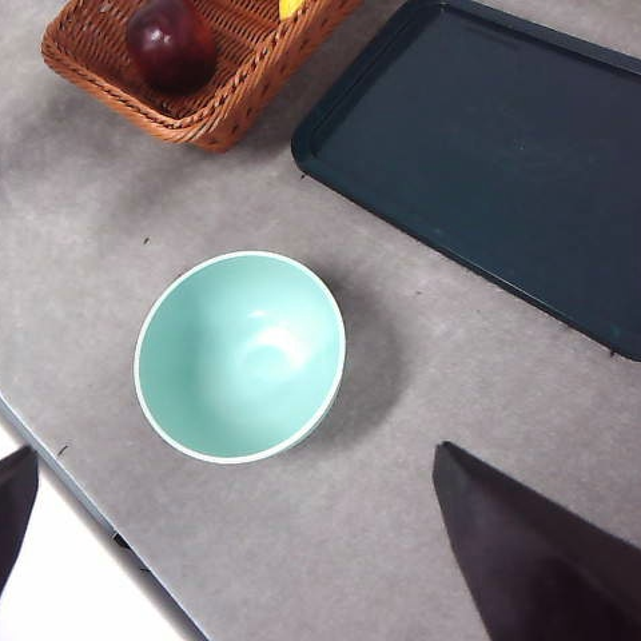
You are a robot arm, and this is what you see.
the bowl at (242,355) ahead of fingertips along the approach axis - 23.9 cm
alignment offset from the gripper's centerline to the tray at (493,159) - 15.8 cm right / 2.9 cm up
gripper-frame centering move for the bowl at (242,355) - 0.3 cm right / 8.6 cm down
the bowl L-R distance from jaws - 0.3 cm right
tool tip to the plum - 39.0 cm
